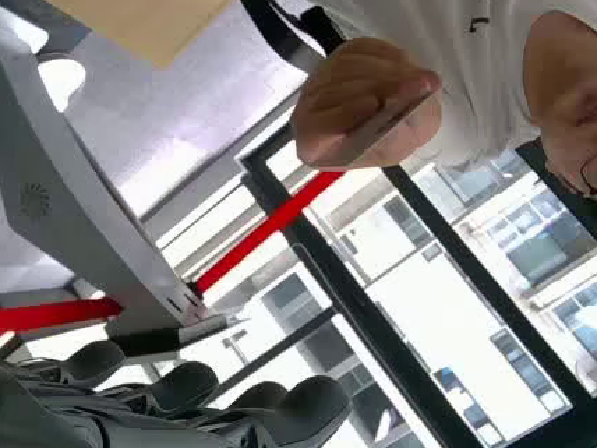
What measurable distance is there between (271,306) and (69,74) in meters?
2.596

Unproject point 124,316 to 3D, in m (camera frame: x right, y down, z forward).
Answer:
(-0.400, 0.213, 1.338)

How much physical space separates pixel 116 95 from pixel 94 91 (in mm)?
151

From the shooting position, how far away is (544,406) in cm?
371.8

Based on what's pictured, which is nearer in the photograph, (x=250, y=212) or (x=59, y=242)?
(x=59, y=242)

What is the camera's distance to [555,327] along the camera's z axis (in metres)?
3.777

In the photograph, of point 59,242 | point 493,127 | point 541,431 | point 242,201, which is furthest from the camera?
point 242,201

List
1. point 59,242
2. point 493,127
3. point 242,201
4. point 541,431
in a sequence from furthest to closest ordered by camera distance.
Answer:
point 242,201 > point 541,431 > point 59,242 > point 493,127

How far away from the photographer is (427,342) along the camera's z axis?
12.995 ft

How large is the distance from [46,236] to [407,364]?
2.797 m

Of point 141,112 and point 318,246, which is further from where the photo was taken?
point 318,246

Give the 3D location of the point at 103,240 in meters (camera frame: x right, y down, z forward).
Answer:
(-0.455, 0.038, 1.353)

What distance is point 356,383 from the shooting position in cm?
404.5

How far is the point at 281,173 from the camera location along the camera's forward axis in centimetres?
431.3

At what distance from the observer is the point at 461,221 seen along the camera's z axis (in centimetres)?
401.0

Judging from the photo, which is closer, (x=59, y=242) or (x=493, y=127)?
(x=493, y=127)

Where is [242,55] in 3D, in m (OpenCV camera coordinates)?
(-0.271, -0.787, 2.830)

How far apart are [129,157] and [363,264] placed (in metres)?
1.870

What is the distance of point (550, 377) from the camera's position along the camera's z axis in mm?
3670

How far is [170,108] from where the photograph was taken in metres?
2.751

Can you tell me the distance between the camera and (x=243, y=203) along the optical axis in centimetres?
426.0

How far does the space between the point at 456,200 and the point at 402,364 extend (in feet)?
3.588

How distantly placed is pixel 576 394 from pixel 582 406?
0.138 metres
